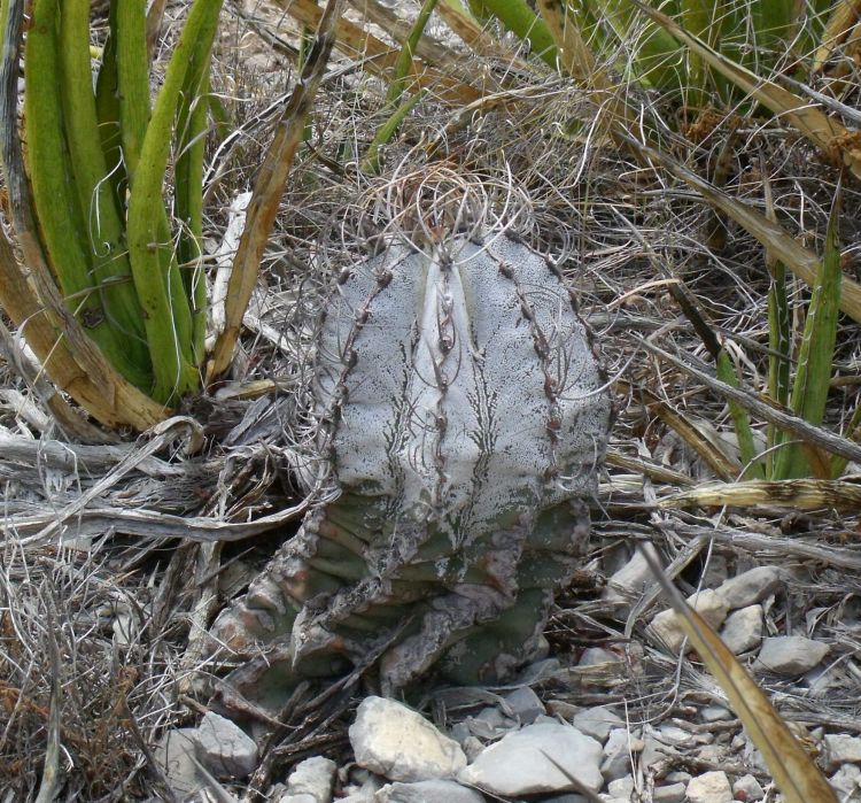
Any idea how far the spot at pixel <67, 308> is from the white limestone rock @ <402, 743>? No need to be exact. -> 32 cm
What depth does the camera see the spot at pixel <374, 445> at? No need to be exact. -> 78 cm
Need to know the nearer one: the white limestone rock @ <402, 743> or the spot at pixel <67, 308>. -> the white limestone rock @ <402, 743>
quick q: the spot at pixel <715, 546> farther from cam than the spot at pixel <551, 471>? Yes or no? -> yes
